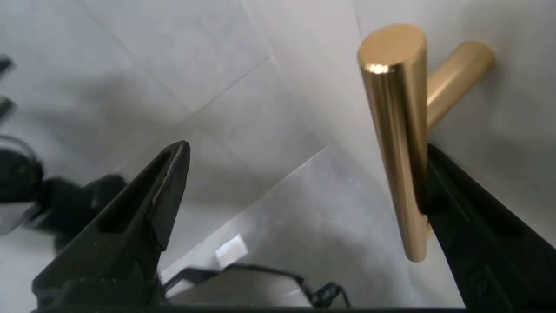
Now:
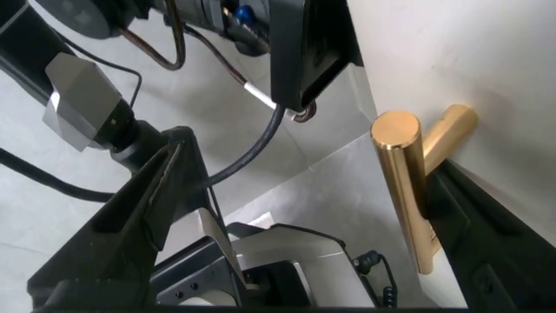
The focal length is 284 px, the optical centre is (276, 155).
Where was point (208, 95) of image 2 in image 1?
[140, 136]
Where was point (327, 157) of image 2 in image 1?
[285, 179]
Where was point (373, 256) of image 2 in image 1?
[331, 289]
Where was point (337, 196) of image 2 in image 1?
[297, 220]
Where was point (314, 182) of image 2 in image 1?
[273, 206]
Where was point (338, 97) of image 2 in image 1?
[284, 119]
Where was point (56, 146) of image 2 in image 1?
out of view
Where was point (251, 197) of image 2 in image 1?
[210, 230]
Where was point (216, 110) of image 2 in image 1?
[153, 150]
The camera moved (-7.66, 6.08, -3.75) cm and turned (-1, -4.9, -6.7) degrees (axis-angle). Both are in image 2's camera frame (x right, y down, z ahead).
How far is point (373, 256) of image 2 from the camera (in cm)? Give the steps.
Same point in image 1: (331, 289)
Lens distortion: small
Corrected for the turn = (331, 289) rotated by (1, 4.9, 6.7) degrees = (340, 292)
Disparity in y = 292 - 256 = 36 px
Pixels from centre = 292 - 155 = 137 px
Depth = (focal length * move down - pixels from centre * move ahead) / disparity = (284 * 6.08 - 137 * (-3.75)) / 36 = (1726.72 - (-513.75)) / 36 = 2240.47 / 36 = 62.2 cm
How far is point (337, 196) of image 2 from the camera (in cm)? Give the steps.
Same point in image 1: (297, 220)
Lens distortion: small
Corrected for the turn = (297, 220) rotated by (1, 4.9, 6.7) degrees = (314, 219)
Disparity in x = 314 - 337 = -23 px
Pixels from centre = 314 - 276 = 38 px
Depth = (focal length * move right - pixels from centre * move ahead) / disparity = (284 * (-7.66) - 38 * (-3.75)) / (-23) = (-2175.44 - (-142.5)) / (-23) = -2032.94 / (-23) = 88.4 cm
